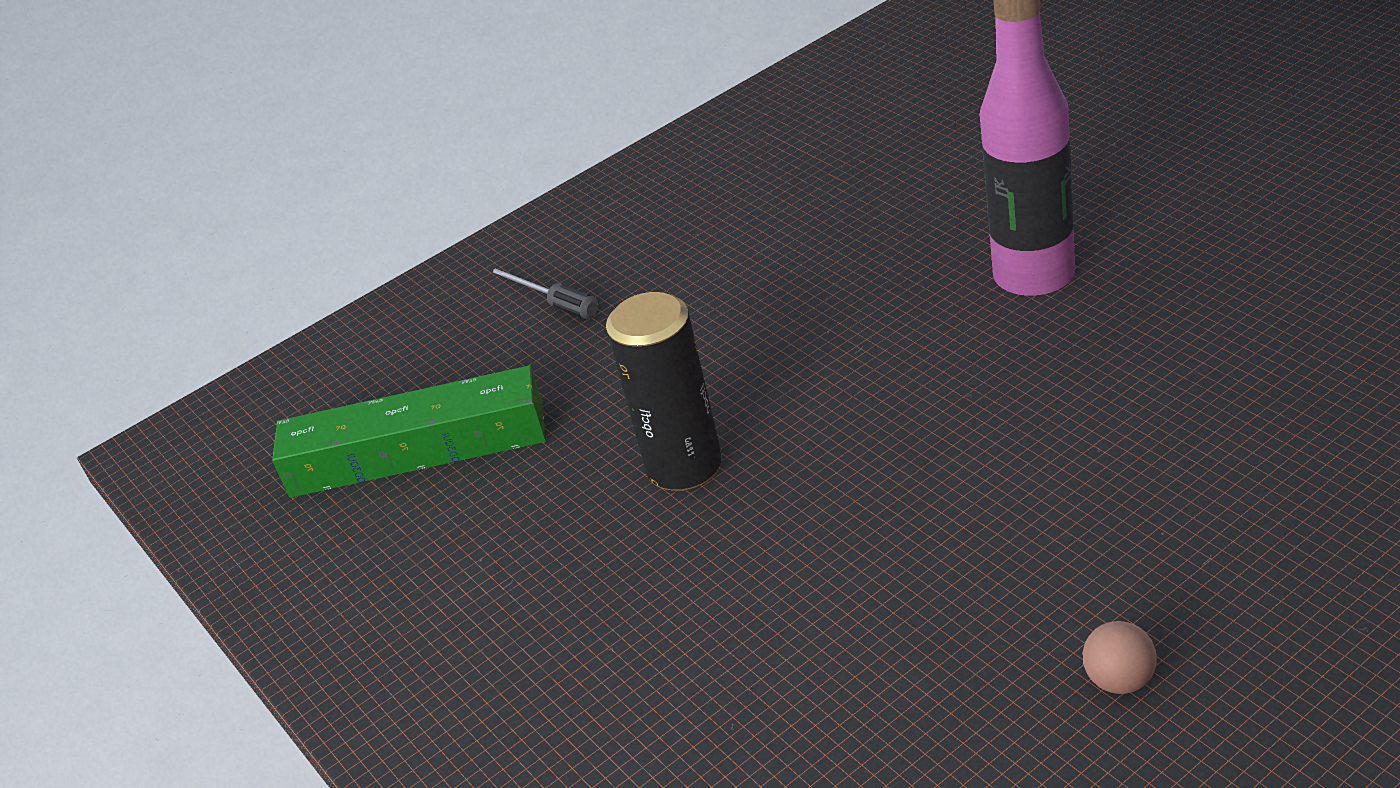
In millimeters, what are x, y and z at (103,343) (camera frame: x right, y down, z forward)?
(-932, -79, 2587)

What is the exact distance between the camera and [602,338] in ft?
4.13

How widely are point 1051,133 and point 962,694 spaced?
1.315 feet

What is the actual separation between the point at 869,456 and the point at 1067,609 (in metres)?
0.19

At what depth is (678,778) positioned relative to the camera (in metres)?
0.93

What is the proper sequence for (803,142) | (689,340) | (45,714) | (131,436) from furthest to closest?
(45,714) → (803,142) → (131,436) → (689,340)

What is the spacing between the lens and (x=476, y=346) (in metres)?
1.28

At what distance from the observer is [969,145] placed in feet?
4.49

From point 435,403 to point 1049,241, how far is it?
45.0 cm

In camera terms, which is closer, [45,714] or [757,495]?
[757,495]

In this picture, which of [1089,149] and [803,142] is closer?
[1089,149]

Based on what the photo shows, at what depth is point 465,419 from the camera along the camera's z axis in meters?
1.16

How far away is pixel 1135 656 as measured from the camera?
2.945 ft

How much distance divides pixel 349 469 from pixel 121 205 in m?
1.94

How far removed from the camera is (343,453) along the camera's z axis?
3.810ft

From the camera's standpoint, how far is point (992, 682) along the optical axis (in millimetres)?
945

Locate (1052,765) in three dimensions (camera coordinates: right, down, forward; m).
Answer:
(0.190, 0.201, 0.895)
